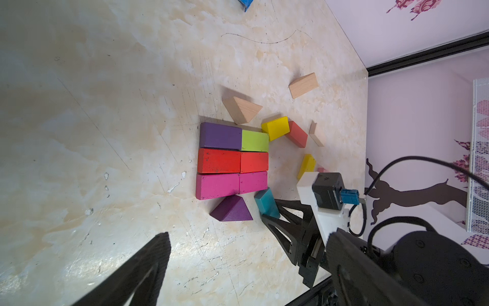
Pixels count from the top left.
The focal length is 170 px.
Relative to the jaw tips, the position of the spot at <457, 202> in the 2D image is higher.
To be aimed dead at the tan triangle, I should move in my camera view up.
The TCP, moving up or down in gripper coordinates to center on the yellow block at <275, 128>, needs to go 2.2 centimetres down.
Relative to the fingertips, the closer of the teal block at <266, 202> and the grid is the grid.
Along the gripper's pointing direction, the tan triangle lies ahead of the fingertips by 17.2 centimetres.
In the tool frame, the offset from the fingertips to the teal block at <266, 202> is 3.5 centimetres right, 12.0 centimetres down and 15.5 centimetres forward.
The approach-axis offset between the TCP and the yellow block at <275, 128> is 22.5 centimetres.
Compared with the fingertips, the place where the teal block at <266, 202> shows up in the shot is higher.
